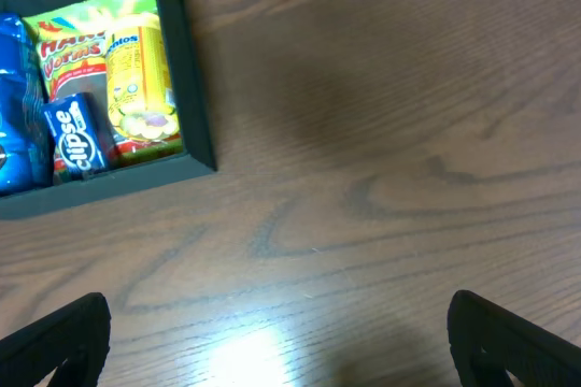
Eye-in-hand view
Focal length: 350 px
Question: Please estimate how far the blue snack bar at (13, 92) lies ahead of the gripper tips along its pointing axis. Use centimetres.
Answer: 24.4 cm

Question: Sideways, where's the blue snack bar at (13, 92) compared to the fingertips? Use centimetres.
Answer: left by 23.5 cm

Question: How far up or down in the gripper frame must the TCP shift to be aligned with the blue snack bar at (13, 92)? Use centimetres.
Answer: up by 2.3 cm

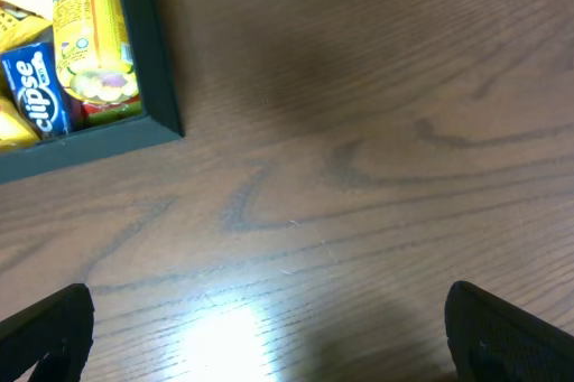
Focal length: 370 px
Question: Please estimate how far the blue snack bar lies ahead of the gripper tips along its pointing axis. Use centimetres.
Answer: 19.1 cm

Question: Sideways, where's the blue snack bar compared to the fingertips? Use centimetres.
Answer: left by 16.8 cm

Question: How far up or down in the gripper frame must the TCP shift to be aligned with the blue snack bar? Use centimetres.
Answer: up by 4.0 cm

